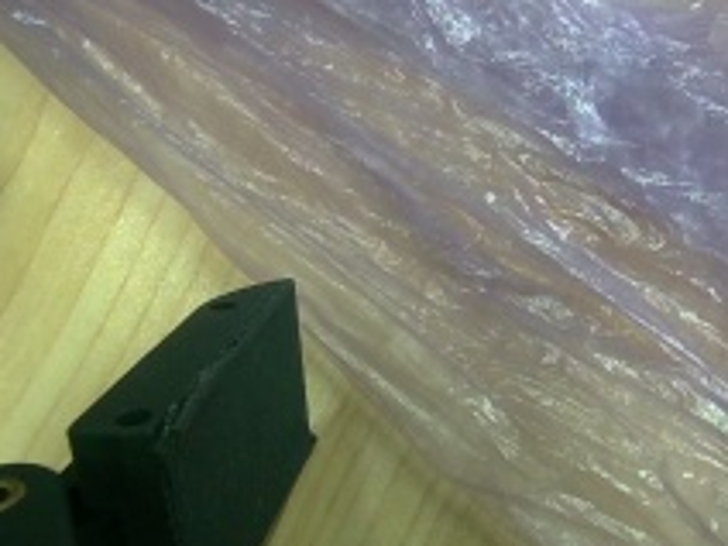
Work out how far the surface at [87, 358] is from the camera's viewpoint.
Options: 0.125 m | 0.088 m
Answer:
0.125 m
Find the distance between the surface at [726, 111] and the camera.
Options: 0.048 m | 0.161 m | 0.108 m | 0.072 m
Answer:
0.108 m
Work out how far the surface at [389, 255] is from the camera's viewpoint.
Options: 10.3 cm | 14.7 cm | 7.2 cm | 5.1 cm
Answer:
10.3 cm
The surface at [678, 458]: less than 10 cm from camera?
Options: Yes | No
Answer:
Yes
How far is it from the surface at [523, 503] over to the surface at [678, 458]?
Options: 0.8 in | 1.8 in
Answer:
0.8 in
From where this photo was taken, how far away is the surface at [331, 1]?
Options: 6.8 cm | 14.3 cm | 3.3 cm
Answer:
14.3 cm
